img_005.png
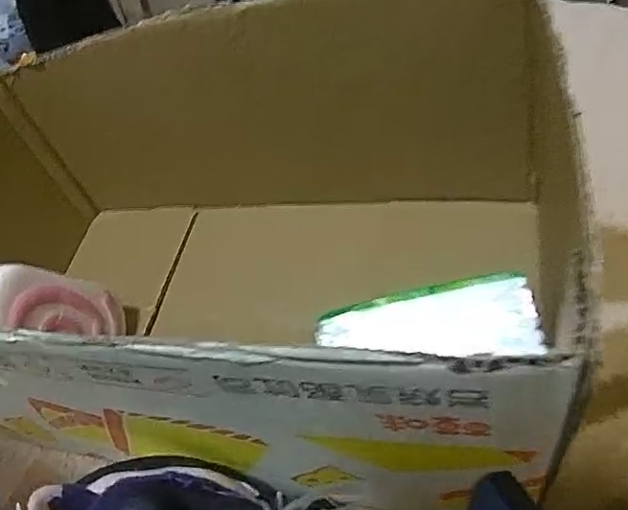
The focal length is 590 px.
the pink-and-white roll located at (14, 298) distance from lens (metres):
0.19
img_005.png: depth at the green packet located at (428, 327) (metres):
0.14
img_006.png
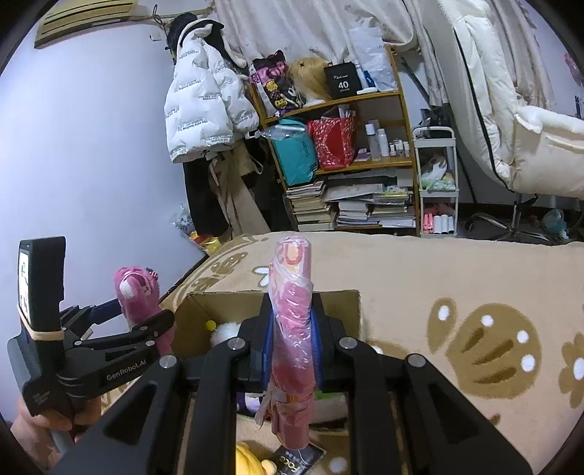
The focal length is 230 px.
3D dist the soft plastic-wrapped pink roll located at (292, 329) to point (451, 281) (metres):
0.34
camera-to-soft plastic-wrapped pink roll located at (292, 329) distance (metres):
0.11
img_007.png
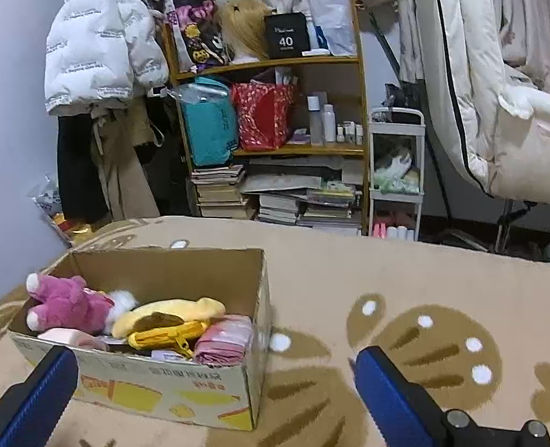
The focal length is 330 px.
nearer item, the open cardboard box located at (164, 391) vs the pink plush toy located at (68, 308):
open cardboard box
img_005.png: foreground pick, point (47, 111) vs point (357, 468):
point (357, 468)
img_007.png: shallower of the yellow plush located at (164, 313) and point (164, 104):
yellow plush located at (164, 313)
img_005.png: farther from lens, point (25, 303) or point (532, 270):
point (532, 270)
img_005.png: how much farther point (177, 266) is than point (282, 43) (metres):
0.07
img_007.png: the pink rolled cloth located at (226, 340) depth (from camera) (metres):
0.26
